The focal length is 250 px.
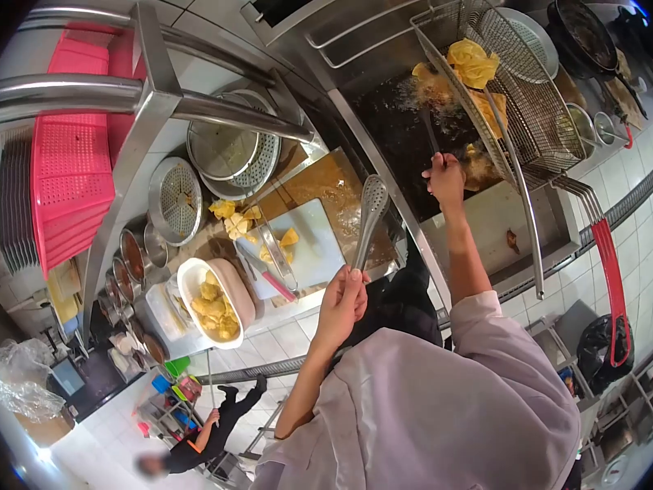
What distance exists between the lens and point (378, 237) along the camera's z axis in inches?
21.48

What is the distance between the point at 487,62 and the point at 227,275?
2.578 ft

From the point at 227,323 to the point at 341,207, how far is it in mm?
476

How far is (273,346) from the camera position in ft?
6.19

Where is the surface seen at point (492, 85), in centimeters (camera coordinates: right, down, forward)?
(33.2, -32.4, 34.3)

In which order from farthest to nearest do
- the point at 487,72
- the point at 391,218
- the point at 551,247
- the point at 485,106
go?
the point at 391,218 > the point at 551,247 > the point at 485,106 > the point at 487,72

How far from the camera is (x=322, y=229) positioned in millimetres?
582

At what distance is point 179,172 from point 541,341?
2.29 metres

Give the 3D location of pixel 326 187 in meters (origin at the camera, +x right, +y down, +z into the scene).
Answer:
(-0.001, -0.131, 0.561)

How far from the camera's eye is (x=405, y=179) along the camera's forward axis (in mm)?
610

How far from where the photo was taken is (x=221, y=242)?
70.7 centimetres

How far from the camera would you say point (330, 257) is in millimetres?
592

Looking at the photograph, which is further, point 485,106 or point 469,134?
point 469,134

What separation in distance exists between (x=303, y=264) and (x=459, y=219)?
37.3 cm

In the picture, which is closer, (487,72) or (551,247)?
(487,72)

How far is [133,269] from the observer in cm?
84.1

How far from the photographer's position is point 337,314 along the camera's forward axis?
14.77 inches

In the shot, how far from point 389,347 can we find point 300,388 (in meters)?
0.17

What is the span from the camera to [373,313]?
0.54 m

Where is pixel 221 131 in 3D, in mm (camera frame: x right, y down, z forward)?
(-277, -294, 563)

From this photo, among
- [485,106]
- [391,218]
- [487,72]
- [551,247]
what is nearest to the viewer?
[487,72]

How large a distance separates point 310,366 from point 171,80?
0.43 m
